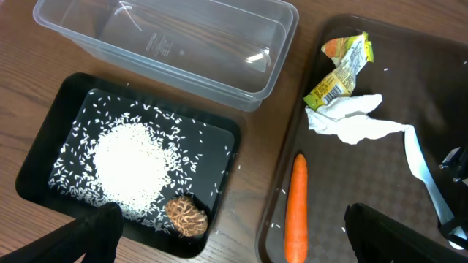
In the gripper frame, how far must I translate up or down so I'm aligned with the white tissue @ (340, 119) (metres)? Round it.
0.06 m down.

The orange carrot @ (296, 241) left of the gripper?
No.

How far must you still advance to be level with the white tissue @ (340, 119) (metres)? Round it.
Around 0.23 m.

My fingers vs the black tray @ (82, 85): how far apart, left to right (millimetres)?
240 mm left.

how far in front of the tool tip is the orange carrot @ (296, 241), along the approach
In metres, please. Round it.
Around 0.14 m.

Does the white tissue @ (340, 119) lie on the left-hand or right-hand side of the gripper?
Right.

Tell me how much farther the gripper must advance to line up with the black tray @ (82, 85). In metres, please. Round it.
Around 0.29 m.

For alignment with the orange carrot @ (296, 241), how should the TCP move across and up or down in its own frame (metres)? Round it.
0.08 m right, 0.19 m down.

